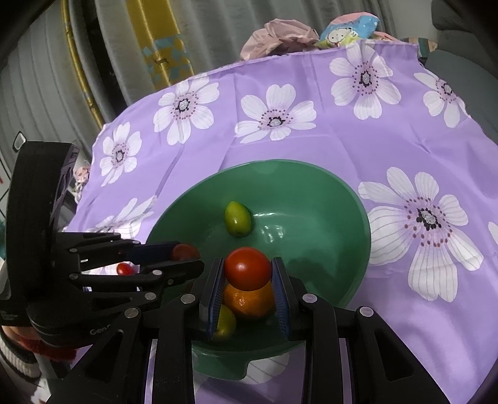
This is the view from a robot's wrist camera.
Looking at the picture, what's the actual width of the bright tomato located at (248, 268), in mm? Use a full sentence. The span of the bright tomato located at (248, 268) from edge to edge is 28 millimetres.
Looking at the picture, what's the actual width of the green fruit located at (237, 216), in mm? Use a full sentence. The span of the green fruit located at (237, 216) from edge to edge is 33 millimetres.
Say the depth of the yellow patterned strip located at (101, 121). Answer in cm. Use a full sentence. Relative to the camera, the yellow patterned strip located at (101, 121) sits at a depth of 85.7 centimetres.
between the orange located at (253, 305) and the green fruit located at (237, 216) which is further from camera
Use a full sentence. As for the orange located at (253, 305) and the green fruit located at (237, 216), the farther away is the green fruit.
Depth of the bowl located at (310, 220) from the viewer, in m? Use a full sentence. From the lens, the bowl located at (310, 220) is about 0.216 metres away.
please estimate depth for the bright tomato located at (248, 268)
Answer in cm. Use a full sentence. The bright tomato located at (248, 268) is at a depth of 10.7 centimetres.
